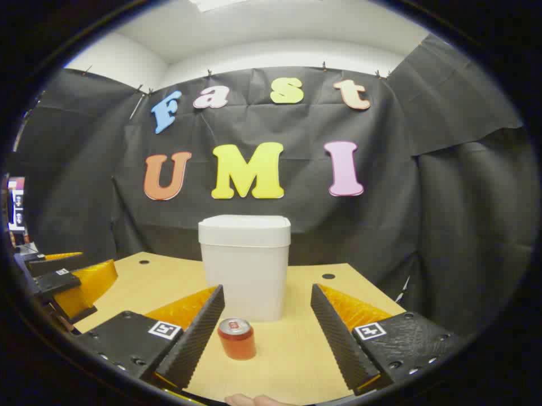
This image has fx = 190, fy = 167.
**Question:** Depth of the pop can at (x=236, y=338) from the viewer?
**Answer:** 207 mm

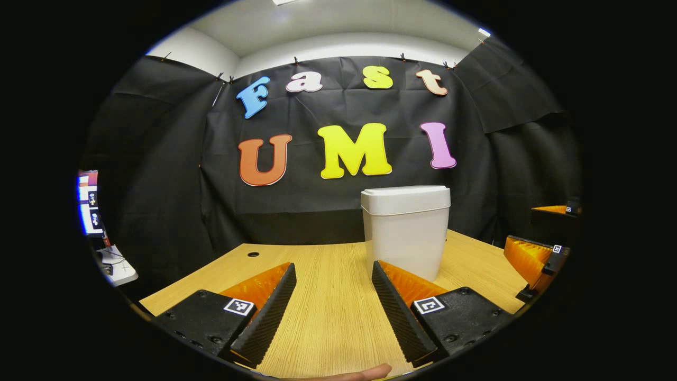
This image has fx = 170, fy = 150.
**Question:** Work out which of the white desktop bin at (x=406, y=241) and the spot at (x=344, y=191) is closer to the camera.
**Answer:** the white desktop bin at (x=406, y=241)

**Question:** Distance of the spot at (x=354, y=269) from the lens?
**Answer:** 454 mm

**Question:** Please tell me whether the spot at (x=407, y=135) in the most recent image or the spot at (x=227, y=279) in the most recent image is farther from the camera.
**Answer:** the spot at (x=407, y=135) in the most recent image

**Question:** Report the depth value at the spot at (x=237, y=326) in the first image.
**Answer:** 230 mm

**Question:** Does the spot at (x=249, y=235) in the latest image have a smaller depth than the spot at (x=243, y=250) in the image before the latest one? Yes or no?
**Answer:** no

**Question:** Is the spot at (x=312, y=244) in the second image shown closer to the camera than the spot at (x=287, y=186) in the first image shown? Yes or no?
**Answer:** yes

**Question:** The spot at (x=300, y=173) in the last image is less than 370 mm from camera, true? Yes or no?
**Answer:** no

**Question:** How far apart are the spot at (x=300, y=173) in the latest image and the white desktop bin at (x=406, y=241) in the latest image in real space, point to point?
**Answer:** 572 mm

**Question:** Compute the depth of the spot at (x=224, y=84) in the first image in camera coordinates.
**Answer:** 900 mm

